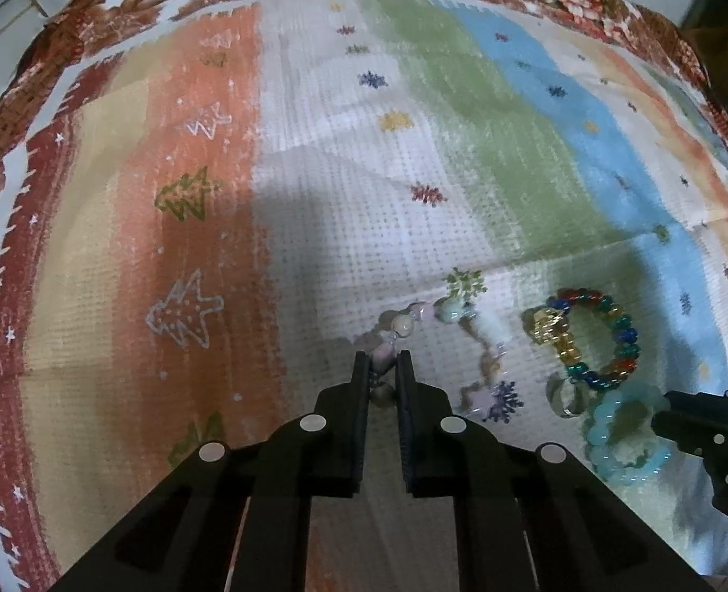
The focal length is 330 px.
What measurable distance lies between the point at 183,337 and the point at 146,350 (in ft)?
0.07

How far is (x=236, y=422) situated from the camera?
12.3 centimetres

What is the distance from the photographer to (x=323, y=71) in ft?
0.68

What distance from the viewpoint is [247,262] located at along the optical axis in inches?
5.78

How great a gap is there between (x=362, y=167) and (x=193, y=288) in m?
0.11

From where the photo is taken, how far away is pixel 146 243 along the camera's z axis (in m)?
0.15

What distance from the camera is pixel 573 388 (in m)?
0.14

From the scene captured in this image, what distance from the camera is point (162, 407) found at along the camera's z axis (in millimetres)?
121

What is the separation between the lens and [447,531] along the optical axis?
10.9 cm

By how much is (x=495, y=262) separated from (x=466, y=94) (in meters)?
0.15

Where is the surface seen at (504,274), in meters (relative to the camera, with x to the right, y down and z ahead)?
(0.072, -0.011, 0.156)

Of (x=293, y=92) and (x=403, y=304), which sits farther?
(x=293, y=92)

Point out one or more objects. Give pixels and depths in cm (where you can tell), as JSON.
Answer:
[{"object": "pale pink-and-white bead bracelet", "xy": [419, 313]}, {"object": "striped cloth", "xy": [429, 157], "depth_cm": 18.1}]

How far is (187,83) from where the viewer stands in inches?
7.75

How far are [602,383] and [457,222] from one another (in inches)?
4.76

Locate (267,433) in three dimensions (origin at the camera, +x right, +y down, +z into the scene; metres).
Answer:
(-0.040, 0.057, 0.122)

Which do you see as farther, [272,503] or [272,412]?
[272,412]

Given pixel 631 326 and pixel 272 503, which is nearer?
pixel 272 503
